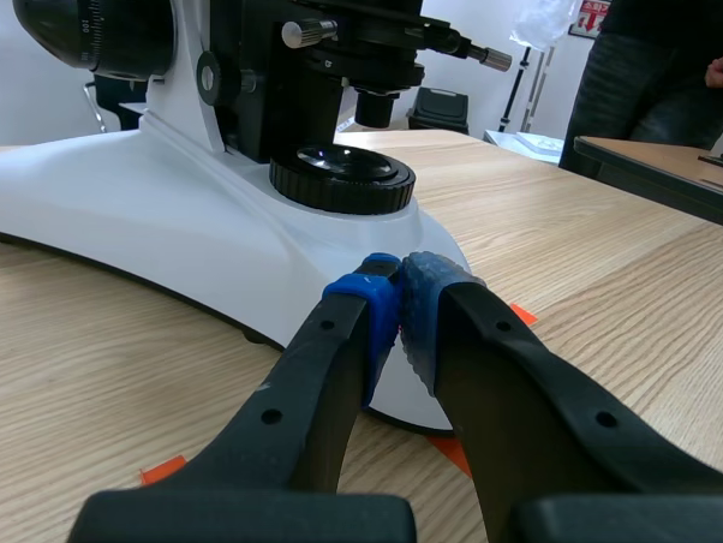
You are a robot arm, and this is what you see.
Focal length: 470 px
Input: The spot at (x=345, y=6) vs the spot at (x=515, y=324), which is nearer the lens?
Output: The spot at (x=515, y=324).
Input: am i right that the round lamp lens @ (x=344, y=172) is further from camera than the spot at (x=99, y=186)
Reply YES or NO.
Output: NO.
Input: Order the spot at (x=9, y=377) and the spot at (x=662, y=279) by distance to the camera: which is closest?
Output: The spot at (x=9, y=377).
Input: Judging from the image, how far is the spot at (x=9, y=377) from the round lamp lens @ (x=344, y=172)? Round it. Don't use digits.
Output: Fifteen centimetres.
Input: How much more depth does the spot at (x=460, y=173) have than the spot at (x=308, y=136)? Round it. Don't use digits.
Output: Thirty-two centimetres.
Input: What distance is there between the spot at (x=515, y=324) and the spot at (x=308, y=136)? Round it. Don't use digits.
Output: Sixteen centimetres.
